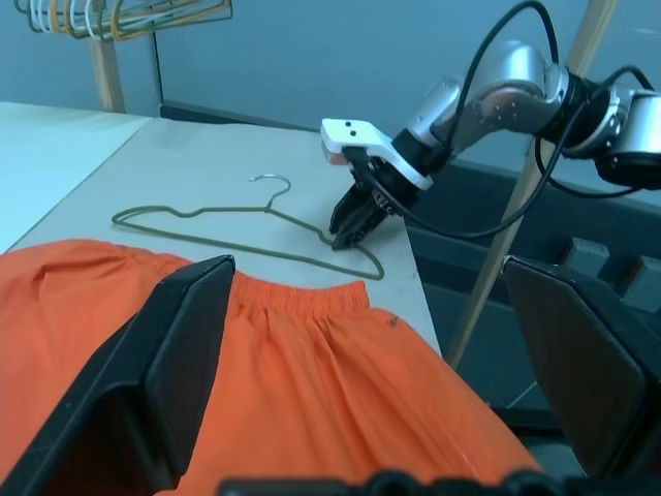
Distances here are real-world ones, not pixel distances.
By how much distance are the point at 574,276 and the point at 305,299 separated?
0.863 feet

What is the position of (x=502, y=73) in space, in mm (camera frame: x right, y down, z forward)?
(142, -143, 328)

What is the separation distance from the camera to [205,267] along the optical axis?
0.092 m

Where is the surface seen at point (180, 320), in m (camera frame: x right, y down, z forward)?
(-0.025, 0.012, 0.071)

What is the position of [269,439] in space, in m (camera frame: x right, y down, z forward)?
(-0.033, 0.108, 0.231)

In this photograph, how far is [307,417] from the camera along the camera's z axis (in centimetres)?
24.1

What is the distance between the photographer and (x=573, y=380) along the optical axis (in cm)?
7.7

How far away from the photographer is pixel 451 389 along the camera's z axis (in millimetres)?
252

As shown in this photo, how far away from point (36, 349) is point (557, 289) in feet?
0.972

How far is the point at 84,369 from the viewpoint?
0.210ft

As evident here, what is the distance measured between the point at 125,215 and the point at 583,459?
18.05 inches

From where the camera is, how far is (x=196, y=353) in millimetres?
78

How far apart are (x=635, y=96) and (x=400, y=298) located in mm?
266

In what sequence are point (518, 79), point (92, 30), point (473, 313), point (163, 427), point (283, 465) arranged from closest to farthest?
point (163, 427), point (283, 465), point (518, 79), point (92, 30), point (473, 313)

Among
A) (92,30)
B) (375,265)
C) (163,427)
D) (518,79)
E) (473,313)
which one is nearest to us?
(163,427)

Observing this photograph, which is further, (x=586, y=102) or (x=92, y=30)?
(x=92, y=30)

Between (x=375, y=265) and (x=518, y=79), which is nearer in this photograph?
(x=518, y=79)

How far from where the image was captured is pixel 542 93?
33.2 centimetres

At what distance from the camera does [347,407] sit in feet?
0.821

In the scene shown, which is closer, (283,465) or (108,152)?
(283,465)

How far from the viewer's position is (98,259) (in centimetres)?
30.9

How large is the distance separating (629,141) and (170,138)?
575mm

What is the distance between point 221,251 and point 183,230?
55mm
